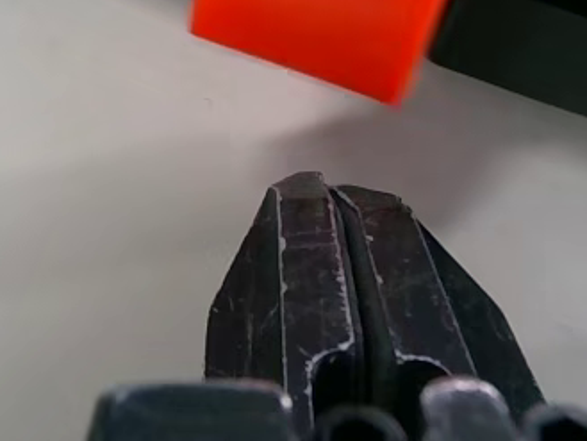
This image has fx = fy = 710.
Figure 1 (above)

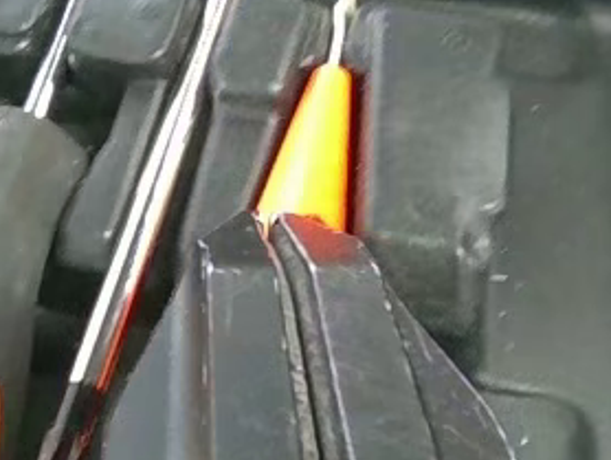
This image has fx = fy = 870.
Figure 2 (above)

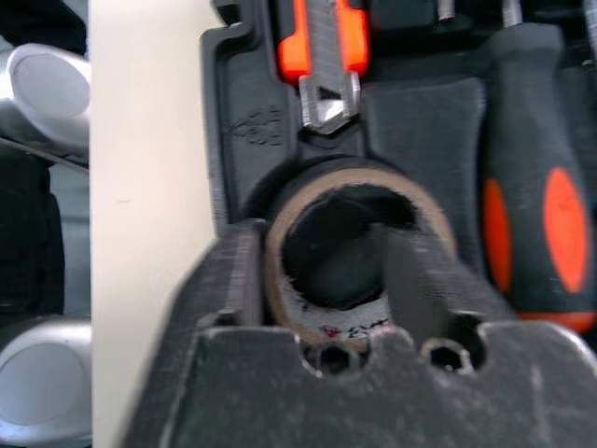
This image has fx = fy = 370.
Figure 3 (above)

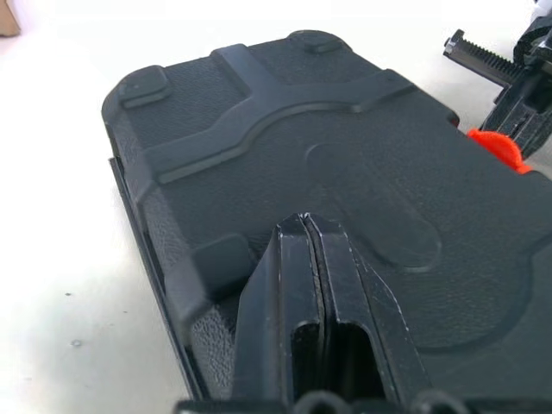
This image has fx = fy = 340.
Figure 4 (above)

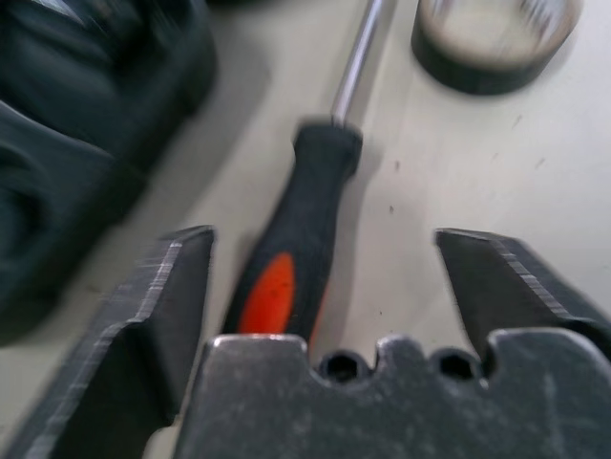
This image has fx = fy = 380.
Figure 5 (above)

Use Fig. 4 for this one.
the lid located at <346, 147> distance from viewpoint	12.3cm.
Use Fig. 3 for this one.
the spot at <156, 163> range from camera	13.5cm.
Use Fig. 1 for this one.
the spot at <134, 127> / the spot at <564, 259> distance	7.5cm.
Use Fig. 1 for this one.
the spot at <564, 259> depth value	11.6cm.
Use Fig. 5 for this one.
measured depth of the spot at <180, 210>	13.6cm.
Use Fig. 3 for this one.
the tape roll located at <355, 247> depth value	10.9cm.
